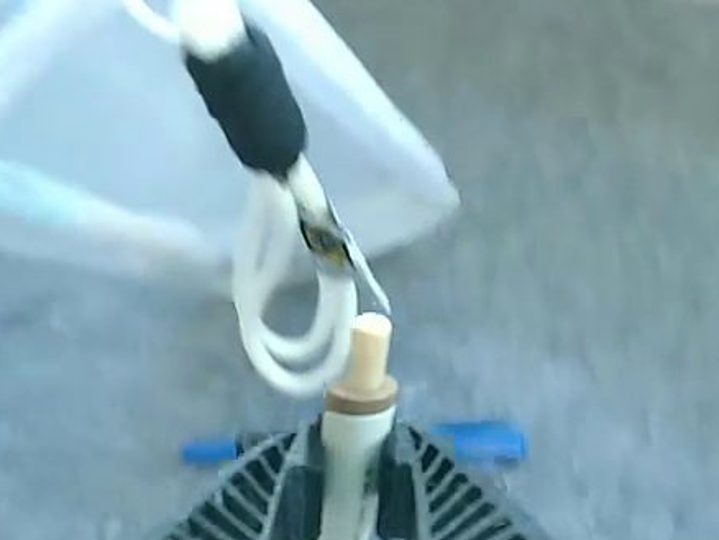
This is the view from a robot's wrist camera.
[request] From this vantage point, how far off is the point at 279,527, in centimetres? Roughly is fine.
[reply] 11 cm from the camera.
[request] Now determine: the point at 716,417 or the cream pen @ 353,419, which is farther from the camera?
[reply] Looks like the point at 716,417.
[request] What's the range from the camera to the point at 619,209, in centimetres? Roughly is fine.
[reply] It's roughly 34 cm from the lens.
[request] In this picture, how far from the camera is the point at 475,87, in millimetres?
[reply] Roughly 408 mm from the viewpoint.
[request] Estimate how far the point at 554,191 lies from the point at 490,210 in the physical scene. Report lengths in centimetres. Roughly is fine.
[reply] That's roughly 3 cm.
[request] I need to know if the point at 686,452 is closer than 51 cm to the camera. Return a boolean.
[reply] true
